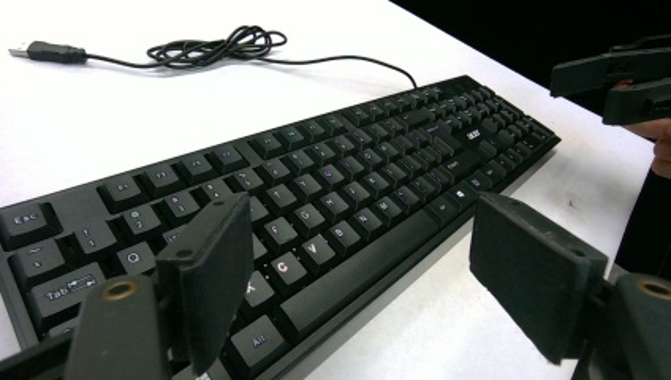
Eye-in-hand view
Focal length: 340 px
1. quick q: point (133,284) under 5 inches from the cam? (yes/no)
yes
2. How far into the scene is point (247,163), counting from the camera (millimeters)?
205 millimeters
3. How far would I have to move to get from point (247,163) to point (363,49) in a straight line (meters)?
0.281 meters
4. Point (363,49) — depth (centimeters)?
42.1 centimeters
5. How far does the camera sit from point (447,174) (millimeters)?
248 millimeters
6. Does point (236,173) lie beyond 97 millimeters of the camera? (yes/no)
yes
